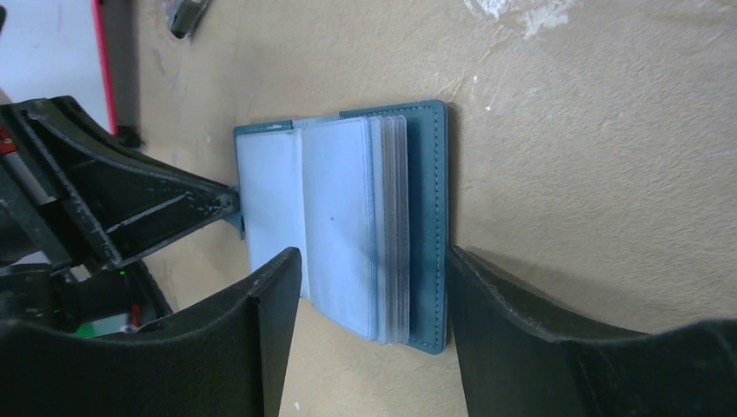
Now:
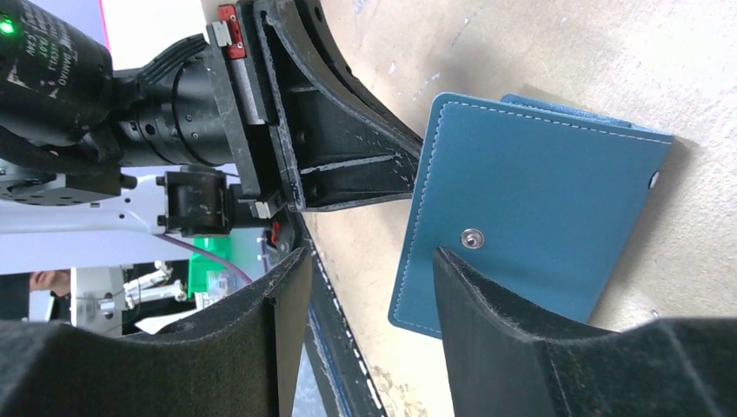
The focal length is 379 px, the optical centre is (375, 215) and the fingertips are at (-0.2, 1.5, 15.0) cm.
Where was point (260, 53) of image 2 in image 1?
[31, 143]
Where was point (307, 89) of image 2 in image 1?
[88, 162]
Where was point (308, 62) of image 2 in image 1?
[82, 141]
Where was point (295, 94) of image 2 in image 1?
[79, 169]
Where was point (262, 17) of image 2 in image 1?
[23, 115]
